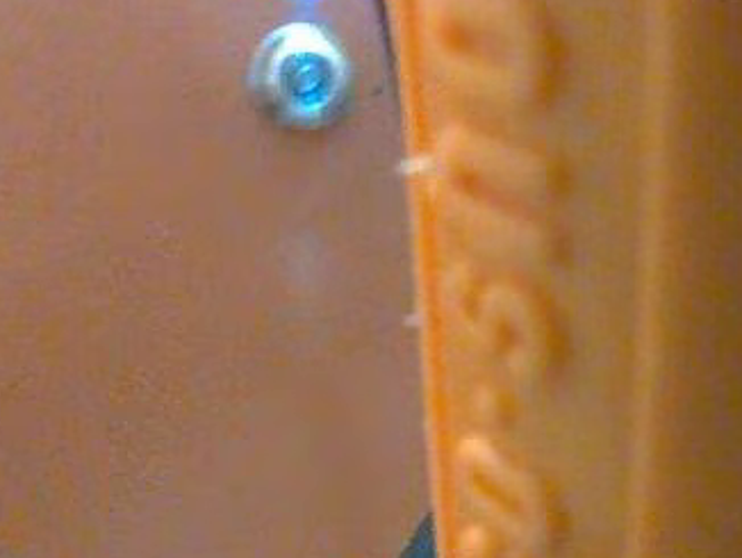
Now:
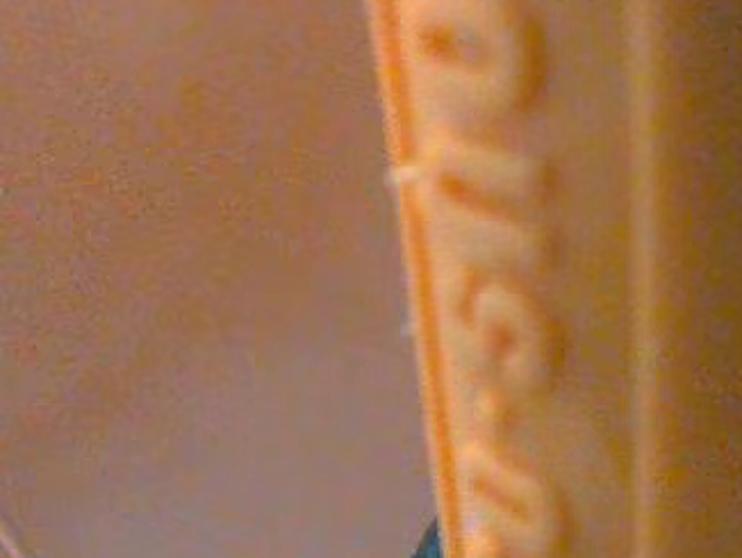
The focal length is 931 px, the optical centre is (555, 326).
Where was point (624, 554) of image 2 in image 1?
moved
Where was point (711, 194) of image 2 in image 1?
moved
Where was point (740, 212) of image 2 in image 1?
moved
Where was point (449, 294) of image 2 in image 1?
moved
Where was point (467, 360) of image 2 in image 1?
moved
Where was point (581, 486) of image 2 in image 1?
moved
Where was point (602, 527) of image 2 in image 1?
moved
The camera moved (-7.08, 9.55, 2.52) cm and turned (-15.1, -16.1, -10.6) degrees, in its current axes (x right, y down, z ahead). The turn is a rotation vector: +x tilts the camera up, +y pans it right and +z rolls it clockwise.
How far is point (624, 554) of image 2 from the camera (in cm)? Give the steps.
Match in image 1: it moved, so can't triangulate
Depth ≈ 6.0 cm
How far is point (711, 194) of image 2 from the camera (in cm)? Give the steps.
Match in image 1: it moved, so can't triangulate
Depth ≈ 5.0 cm
